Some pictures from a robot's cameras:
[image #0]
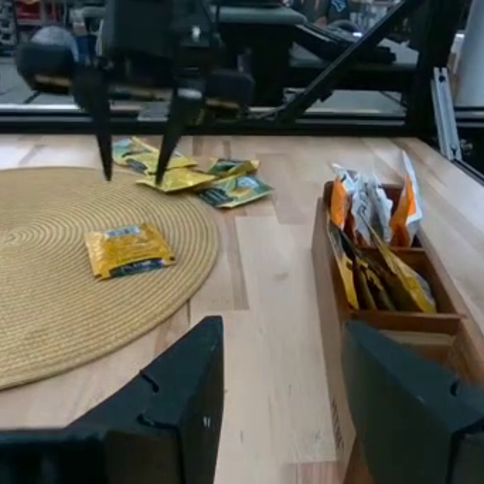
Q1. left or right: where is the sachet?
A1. left

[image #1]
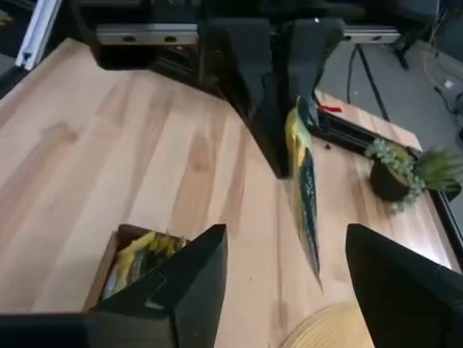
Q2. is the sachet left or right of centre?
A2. right

